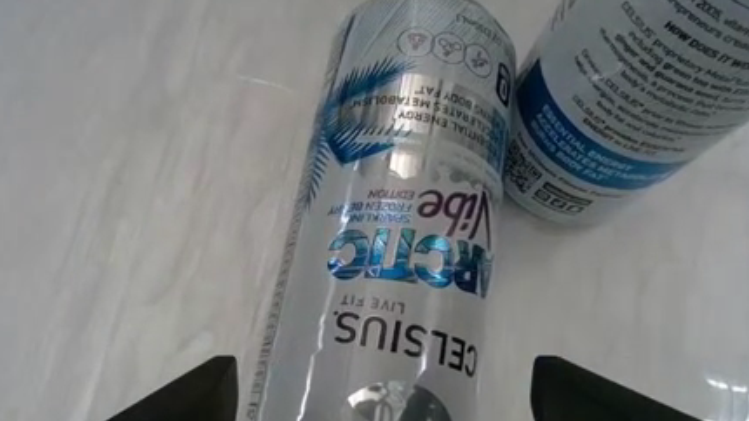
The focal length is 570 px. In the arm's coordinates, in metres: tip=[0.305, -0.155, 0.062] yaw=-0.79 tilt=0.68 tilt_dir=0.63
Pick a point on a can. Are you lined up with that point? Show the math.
Can: at (361, 394)
Where the gripper would land if lowered straight down: (371, 385)
Error right in the image ≈ -0.002 m
Error up in the image ≈ -0.001 m
Image right, in the arm's axes = (cos(yaw), sin(yaw)) = (cos(-0.79), sin(-0.79)) = (0.704, -0.710)
Image up, in the arm's axes = (-sin(yaw), cos(yaw)) = (0.710, 0.704)
Move = error right · image right + error up · image up = -0.002 · (0.704, -0.710) + (-0.001) · (0.710, 0.704) = (-0.002, 0.001) m
Target = tip + move = (0.305, -0.155) + (-0.002, 0.001) = (0.303, -0.154) m
Length of the move = √((-0.002)² + 0.001²) = 0.002 m
Lined up (within 0.02 m)? 0.002 < 0.02, so yes
